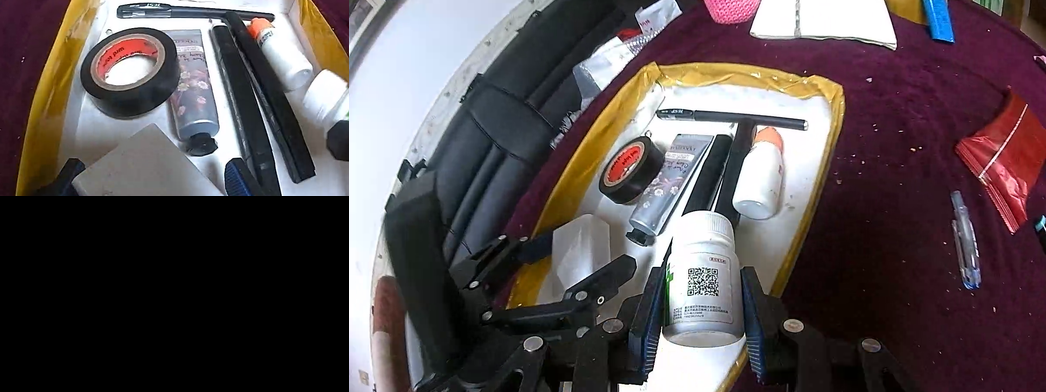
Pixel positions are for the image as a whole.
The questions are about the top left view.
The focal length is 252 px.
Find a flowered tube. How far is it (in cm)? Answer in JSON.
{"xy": [193, 91], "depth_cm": 14.5}
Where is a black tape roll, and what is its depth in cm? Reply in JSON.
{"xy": [130, 69], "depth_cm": 16.9}
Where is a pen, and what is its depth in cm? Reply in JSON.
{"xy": [191, 12], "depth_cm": 19.9}
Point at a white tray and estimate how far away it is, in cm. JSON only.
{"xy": [293, 9], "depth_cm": 20.0}
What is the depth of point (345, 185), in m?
0.125
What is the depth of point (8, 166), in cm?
13.1
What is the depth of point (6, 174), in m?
0.128
